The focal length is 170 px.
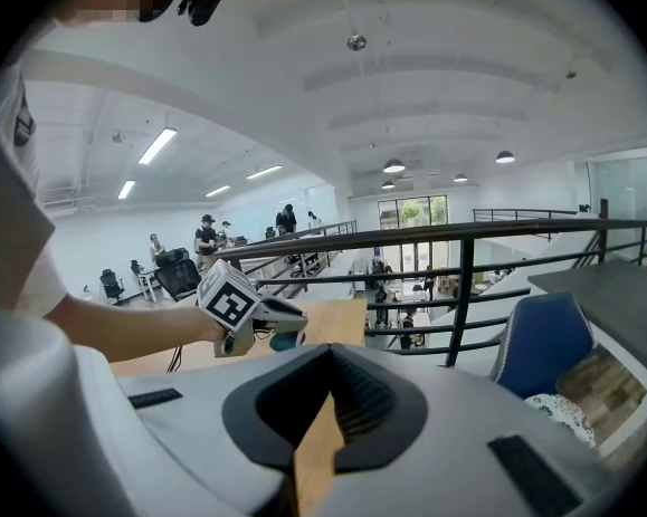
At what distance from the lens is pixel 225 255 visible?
114.1 cm

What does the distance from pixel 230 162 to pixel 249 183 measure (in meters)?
1.240

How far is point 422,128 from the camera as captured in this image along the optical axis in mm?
3716

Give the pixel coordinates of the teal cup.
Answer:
[281,337]

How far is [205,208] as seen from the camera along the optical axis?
6.275 m

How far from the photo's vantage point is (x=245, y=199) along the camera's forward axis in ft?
20.129

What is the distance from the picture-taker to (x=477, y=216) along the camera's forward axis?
5439mm

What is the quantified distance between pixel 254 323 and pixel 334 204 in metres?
5.541

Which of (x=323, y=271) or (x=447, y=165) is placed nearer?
(x=323, y=271)

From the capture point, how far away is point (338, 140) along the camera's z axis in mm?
4395

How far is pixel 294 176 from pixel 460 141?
230.02 inches

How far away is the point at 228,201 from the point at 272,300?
7479mm

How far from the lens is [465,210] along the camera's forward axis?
5668 millimetres

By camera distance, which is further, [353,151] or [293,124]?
[353,151]

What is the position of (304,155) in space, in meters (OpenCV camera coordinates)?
(-0.341, -1.767, 2.642)

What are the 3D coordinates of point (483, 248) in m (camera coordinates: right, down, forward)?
(6.826, -0.430, 5.529)

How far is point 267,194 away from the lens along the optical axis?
5902mm

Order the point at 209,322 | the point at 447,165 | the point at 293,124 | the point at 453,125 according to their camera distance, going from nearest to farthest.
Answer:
1. the point at 209,322
2. the point at 293,124
3. the point at 453,125
4. the point at 447,165
